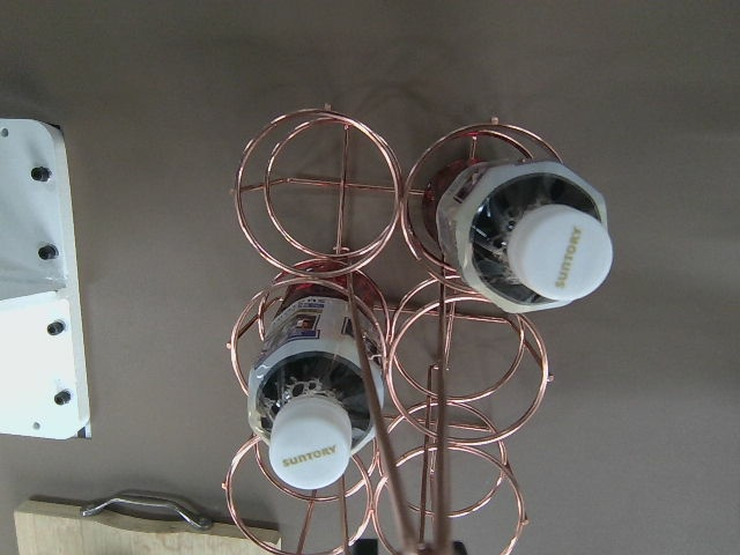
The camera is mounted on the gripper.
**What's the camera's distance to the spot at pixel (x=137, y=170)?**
Roughly 40.3 cm from the viewpoint.

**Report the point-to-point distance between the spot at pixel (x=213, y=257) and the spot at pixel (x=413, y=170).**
Approximately 16.5 cm.

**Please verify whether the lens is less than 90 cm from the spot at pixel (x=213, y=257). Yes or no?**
Yes.

